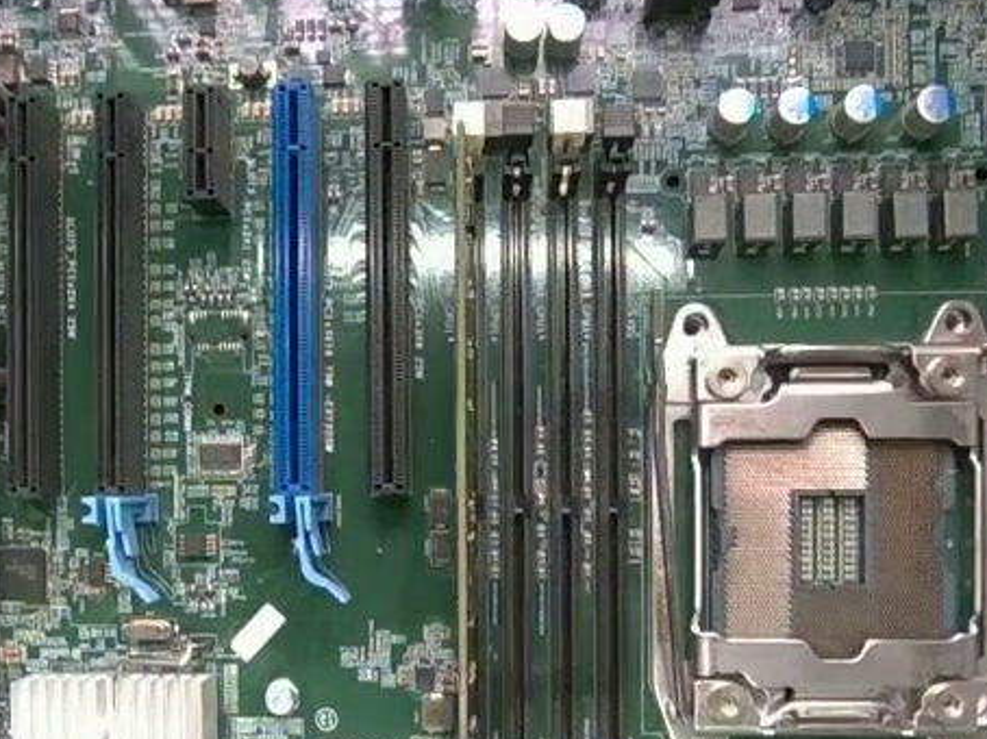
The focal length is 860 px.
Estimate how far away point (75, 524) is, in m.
0.20
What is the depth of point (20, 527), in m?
0.20
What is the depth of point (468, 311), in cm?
18.7
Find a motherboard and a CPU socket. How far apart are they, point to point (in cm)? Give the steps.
Motherboard: pixel (494, 359), depth: about 18.8 cm
CPU socket: pixel (831, 479), depth: about 18.2 cm
Difference across the image: about 7.6 cm
Depth difference = 18.8 - 18.2 = 0.6 cm
Distance = sqrt(difference across the image^2 + depth difference^2) = sqrt(7.6^2 + 0.6^2) = 7.6 cm
